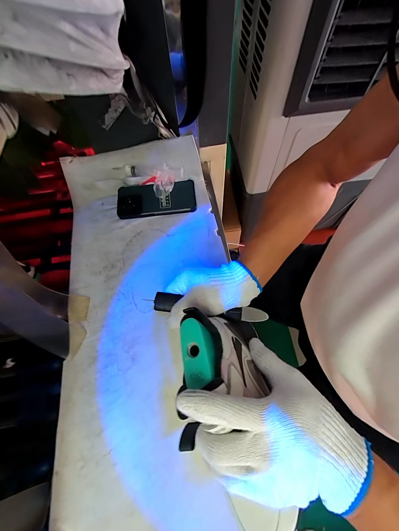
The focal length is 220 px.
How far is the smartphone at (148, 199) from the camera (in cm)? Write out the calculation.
Edges: (117, 204), (195, 195)
True size across the line of sight ~ 16.8 cm
Size in the image = sqrt((195 - 117)**2 + (204 - 195)**2) = 79 px
Depth = focal length * true size / size in the image = 220 * 16.8 / 79 = 46.8 cm
